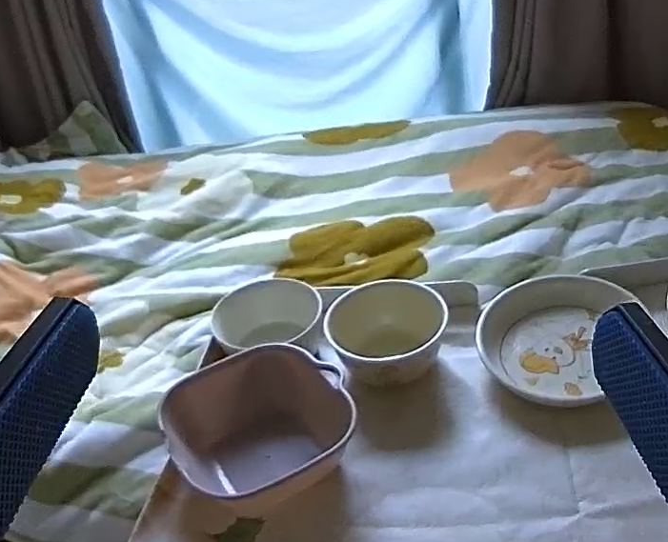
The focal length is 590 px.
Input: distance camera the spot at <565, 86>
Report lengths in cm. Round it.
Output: That's 140 cm.
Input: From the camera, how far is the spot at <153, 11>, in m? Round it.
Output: Looks like 1.51 m.
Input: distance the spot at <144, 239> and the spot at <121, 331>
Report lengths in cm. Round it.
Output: Just about 25 cm.
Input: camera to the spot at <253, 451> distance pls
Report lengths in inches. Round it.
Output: 20 in, roughly.
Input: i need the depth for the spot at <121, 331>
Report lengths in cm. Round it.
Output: It's 94 cm away.
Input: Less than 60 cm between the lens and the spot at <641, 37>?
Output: no
